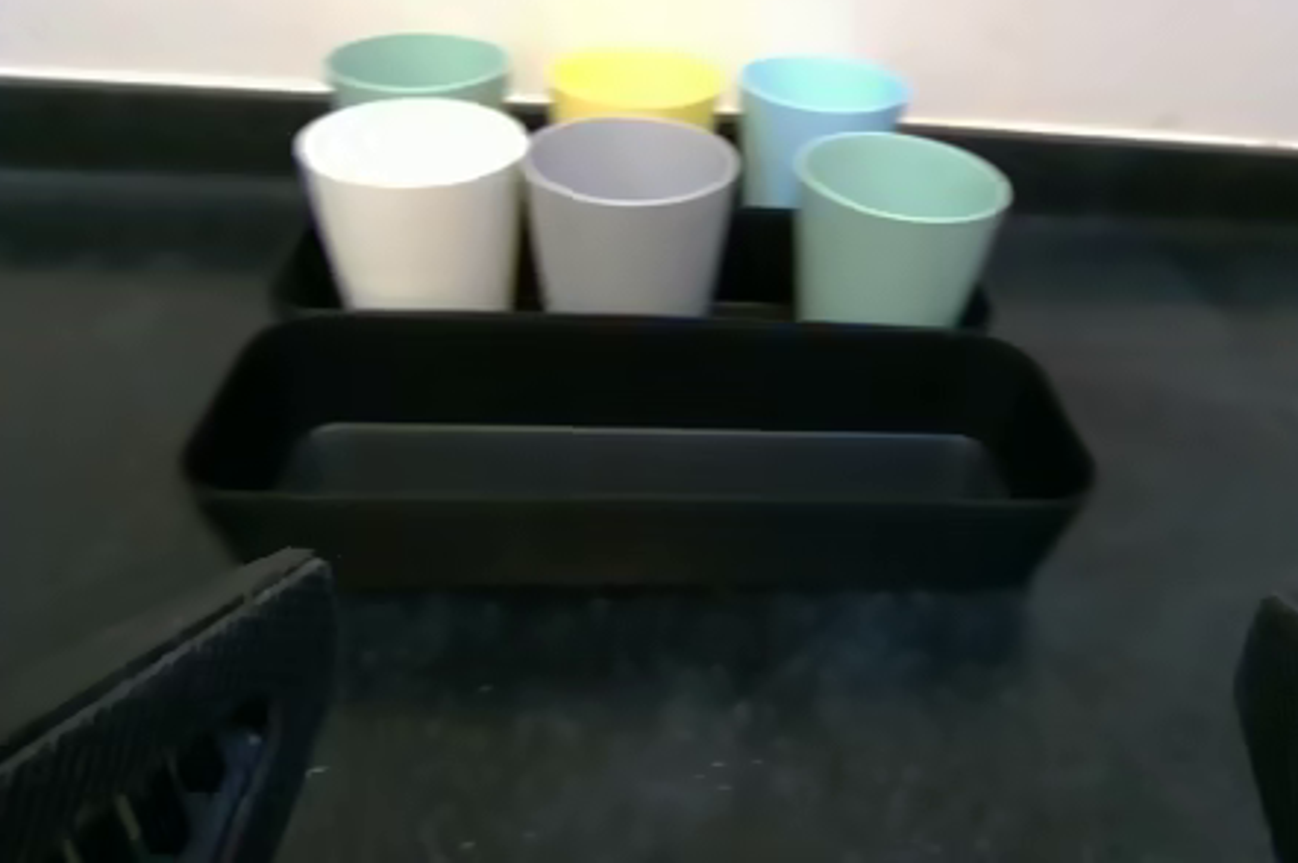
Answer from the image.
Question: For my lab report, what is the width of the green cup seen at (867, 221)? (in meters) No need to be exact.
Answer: Just about 0.07 meters.

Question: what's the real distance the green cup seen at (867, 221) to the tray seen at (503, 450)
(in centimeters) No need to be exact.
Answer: The distance is about 15 centimeters.

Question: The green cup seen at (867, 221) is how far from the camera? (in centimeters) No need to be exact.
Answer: The green cup seen at (867, 221) sits about 33 centimeters away.

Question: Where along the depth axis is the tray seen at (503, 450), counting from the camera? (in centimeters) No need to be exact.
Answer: I'd say 33 centimeters.

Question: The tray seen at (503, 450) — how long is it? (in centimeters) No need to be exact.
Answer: Roughly 26 centimeters.

